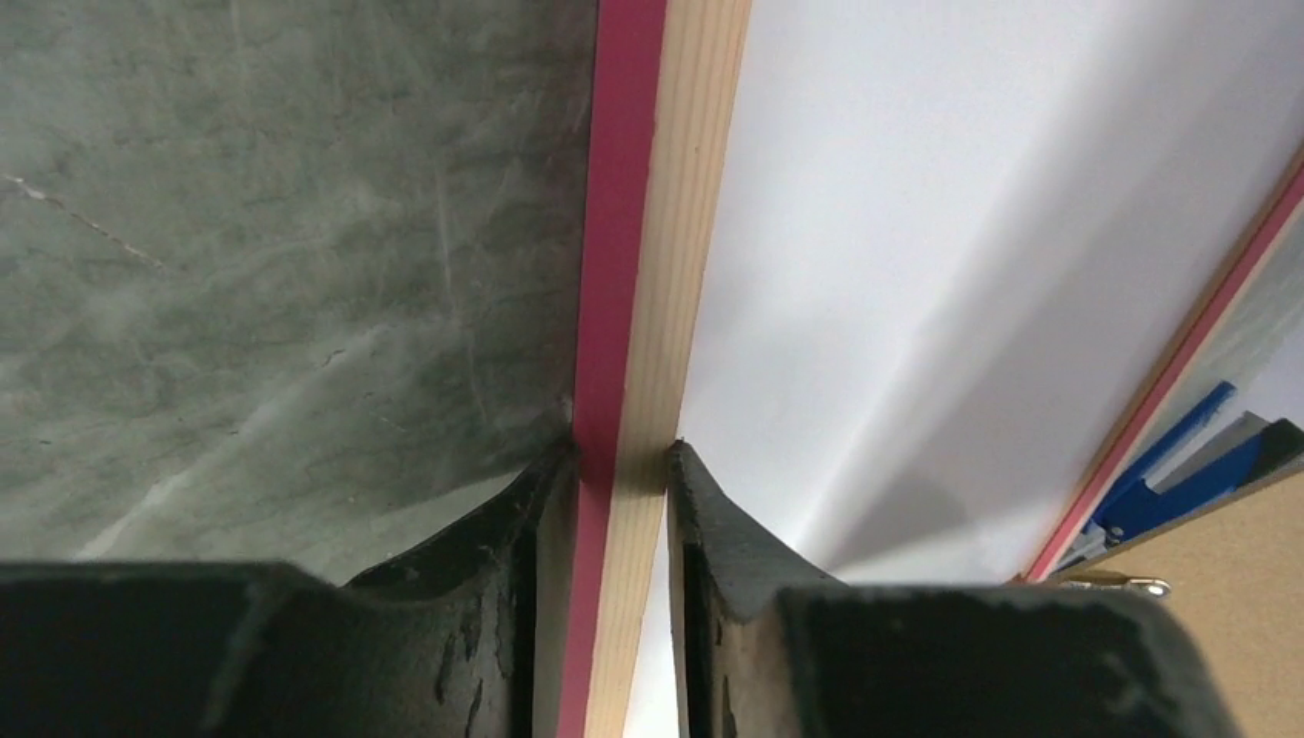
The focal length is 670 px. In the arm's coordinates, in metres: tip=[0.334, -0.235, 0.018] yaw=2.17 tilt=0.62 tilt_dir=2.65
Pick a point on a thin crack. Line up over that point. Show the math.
Thin crack: at (34, 192)
Going straight down, the gripper lands at: (623, 451)
Offset right in the image: about -0.076 m
Offset up in the image: about 0.073 m
Image right, in the arm's axes = (cos(yaw), sin(yaw)) = (cos(2.17), sin(2.17)) = (-0.564, 0.826)
Image up, in the arm's axes = (-sin(yaw), cos(yaw)) = (-0.826, -0.564)
Move = offset right * image right + offset up * image up = -0.076 * (-0.564, 0.826) + 0.073 * (-0.826, -0.564) = (-0.017, -0.104) m
Target = tip + move = (0.334, -0.235) + (-0.017, -0.104) = (0.317, -0.339) m
Length of the move = sqrt((-0.017)^2 + (-0.104)^2) = 0.105 m
Lined up already (within 0.02 m)? 0.105 >= 0.02, so no
